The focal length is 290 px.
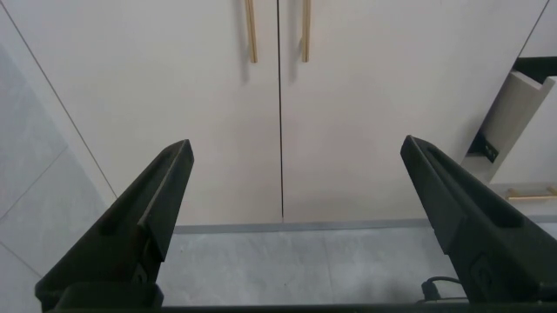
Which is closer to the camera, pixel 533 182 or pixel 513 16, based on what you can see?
pixel 513 16

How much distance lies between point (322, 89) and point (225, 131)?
0.193 metres

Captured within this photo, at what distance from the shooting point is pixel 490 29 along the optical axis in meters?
0.422

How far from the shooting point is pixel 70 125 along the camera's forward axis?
51.2cm

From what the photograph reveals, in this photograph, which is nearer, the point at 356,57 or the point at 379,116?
the point at 356,57

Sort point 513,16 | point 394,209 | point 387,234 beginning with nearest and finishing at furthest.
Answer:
1. point 513,16
2. point 394,209
3. point 387,234

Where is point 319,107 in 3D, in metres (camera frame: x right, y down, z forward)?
(0.078, -0.096, 0.502)

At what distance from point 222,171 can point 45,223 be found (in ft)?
1.102

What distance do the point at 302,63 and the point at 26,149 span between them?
1.607 feet

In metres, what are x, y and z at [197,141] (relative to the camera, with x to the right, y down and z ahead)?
(-0.153, -0.038, 0.543)

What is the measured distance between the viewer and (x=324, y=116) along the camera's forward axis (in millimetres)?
514

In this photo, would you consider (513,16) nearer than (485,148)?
Yes

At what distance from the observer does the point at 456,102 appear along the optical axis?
0.504 m

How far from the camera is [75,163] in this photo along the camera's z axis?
0.570 m

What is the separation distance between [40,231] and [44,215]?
0.030 m

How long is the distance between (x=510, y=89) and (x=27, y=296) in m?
0.920

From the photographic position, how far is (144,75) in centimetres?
45.2

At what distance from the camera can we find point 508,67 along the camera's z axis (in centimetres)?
46.4

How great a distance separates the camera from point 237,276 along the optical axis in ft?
2.379

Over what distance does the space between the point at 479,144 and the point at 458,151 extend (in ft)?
0.141

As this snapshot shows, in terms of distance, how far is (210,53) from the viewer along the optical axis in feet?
1.420

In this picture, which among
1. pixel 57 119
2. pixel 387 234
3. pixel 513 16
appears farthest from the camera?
pixel 387 234

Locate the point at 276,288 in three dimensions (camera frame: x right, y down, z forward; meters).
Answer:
(0.000, 0.321, 0.702)
